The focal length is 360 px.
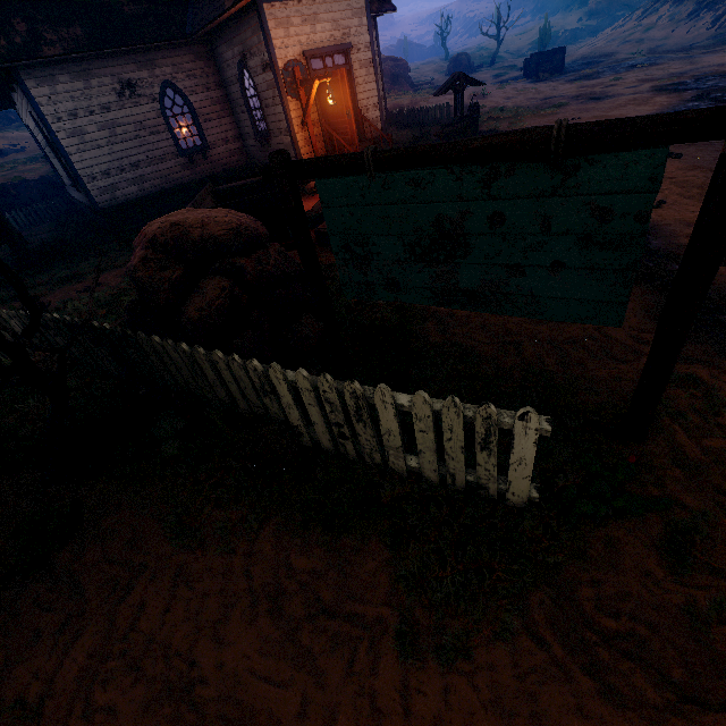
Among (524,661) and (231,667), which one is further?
(231,667)

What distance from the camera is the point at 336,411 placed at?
296 cm

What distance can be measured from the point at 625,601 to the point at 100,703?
3.28 metres

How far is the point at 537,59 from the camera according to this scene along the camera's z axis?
1265 inches

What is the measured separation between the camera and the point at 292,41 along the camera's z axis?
10922 millimetres

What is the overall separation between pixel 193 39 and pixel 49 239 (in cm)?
967

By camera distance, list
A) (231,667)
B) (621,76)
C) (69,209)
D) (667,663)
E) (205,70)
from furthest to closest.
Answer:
(621,76) > (69,209) > (205,70) > (231,667) > (667,663)

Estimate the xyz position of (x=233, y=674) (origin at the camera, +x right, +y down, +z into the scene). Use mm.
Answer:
(-807, 1935, 2256)

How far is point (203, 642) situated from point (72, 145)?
49.6 ft

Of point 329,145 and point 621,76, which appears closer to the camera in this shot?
point 329,145

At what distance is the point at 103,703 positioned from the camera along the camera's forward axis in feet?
7.41

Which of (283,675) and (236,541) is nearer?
(283,675)

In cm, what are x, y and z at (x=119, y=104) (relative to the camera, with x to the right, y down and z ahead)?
(-800, -849, 1194)

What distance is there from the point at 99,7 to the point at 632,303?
55.3ft

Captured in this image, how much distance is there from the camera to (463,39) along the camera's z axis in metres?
74.1

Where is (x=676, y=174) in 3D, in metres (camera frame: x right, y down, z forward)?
(6.47, -3.89, 7.48)

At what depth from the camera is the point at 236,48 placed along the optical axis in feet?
38.7

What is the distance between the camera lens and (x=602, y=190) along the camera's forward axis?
2148mm

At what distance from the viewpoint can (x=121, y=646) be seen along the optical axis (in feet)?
8.14

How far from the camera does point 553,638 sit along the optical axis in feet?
6.86

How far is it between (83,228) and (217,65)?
341 inches

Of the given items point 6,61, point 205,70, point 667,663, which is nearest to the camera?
point 667,663

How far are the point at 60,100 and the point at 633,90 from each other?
2330 cm
